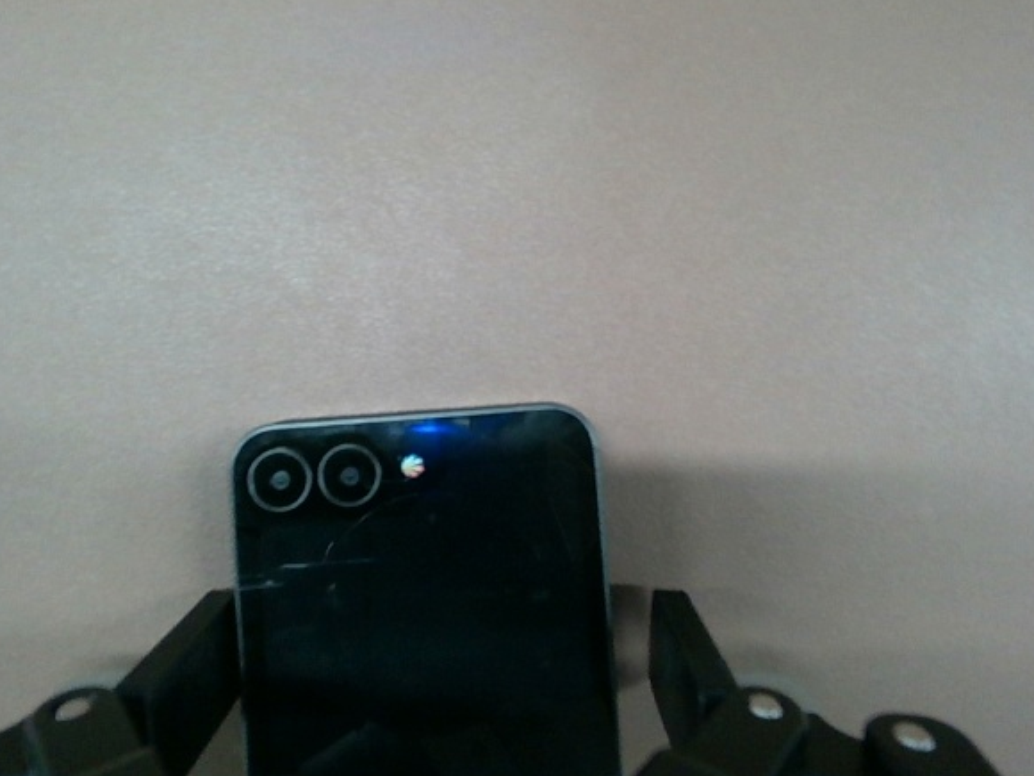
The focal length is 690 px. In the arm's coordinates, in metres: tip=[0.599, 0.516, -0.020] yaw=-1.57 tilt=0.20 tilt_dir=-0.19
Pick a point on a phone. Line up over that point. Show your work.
Phone: pixel (423, 586)
Spot straight below the gripper: (456, 607)
Offset right in the picture ≈ -0.006 m
Offset up in the picture ≈ 0.013 m
Picture right, in the arm's axes = (cos(yaw), sin(yaw)) = (cos(-1.57), sin(-1.57)) = (0.001, -1.000)
Picture up, in the arm's axes = (-sin(yaw), cos(yaw)) = (1.000, 0.001)
Move = offset right × picture right + offset up × picture up = -0.006 × (0.001, -1.000) + 0.013 × (1.000, 0.001) = (0.013, 0.006) m
Goal = tip + move = (0.599, 0.516) + (0.013, 0.006) = (0.612, 0.522) m
Distance to move = √(0.013² + 0.006²) = 0.014 m
Lined up before the move (within 0.02 m)? 0.014 < 0.02, so yes
